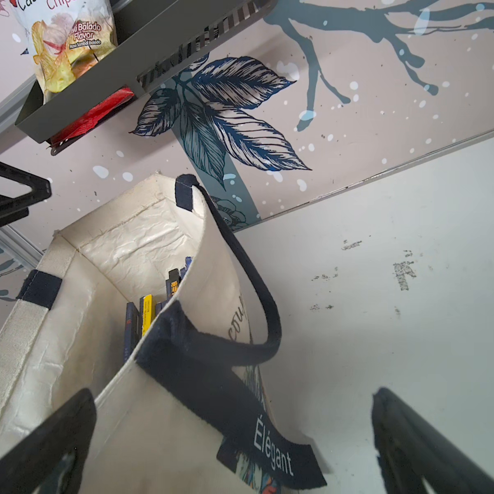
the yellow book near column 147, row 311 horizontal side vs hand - left
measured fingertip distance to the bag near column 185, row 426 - 0.09 metres
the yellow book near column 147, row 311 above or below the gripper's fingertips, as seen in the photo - above
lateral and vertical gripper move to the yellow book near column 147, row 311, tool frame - 0.11 metres left and 0.14 metres down
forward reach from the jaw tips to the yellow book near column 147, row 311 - 0.22 metres
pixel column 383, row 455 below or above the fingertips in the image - below
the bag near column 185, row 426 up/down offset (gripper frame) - 0.08 metres down
